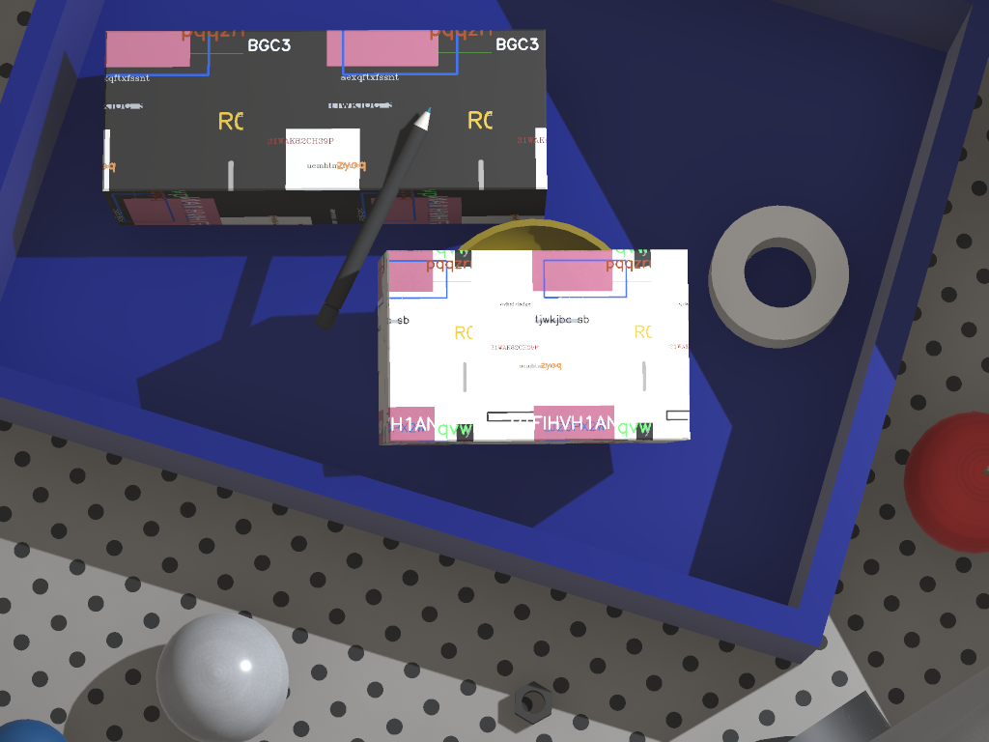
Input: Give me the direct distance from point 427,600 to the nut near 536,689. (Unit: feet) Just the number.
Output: 0.2
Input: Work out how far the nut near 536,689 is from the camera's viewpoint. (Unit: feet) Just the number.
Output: 4.4
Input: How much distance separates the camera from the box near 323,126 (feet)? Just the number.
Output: 4.3
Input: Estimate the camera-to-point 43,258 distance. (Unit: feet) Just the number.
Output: 4.5
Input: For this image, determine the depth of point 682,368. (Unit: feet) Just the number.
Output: 4.2
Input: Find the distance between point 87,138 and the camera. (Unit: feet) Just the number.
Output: 4.5
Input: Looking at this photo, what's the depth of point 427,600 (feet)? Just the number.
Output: 4.4
